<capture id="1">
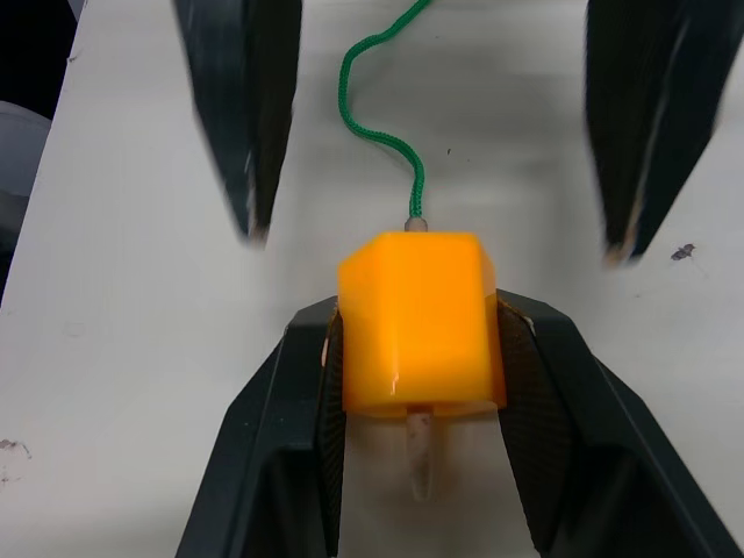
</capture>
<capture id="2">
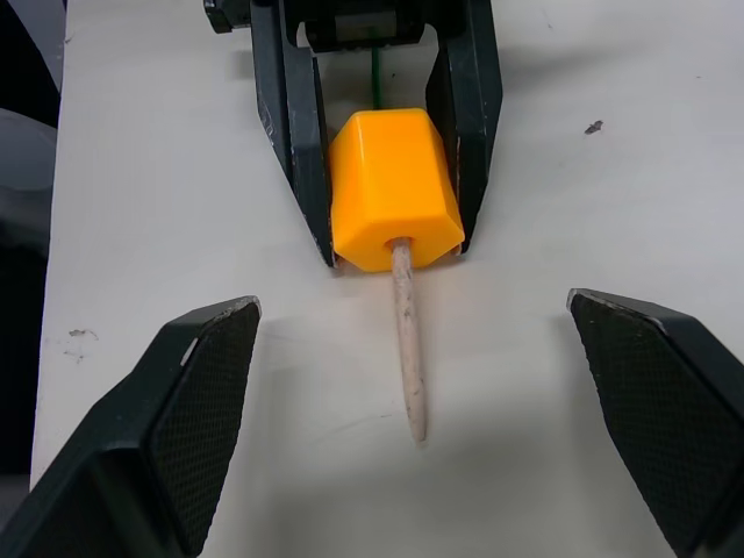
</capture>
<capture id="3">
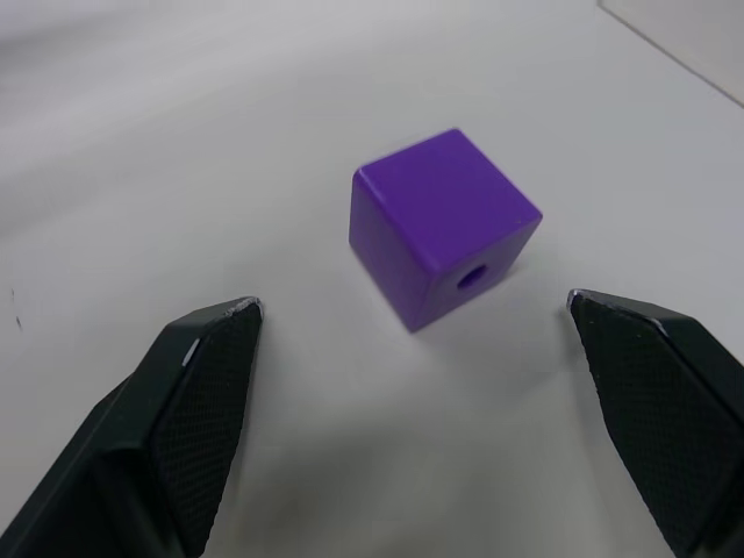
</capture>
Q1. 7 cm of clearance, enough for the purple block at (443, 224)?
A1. yes

